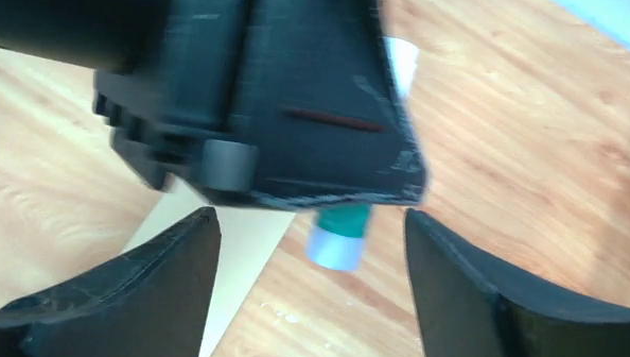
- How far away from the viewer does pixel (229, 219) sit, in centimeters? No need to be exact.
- ~41cm
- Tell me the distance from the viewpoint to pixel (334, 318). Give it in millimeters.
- ~402mm
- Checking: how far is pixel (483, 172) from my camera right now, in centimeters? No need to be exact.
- ~47cm
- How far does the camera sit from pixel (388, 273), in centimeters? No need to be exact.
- ~42cm
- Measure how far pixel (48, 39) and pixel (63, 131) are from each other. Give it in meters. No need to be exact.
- ~0.37m
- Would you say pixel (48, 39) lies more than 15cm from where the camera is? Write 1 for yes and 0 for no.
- 0
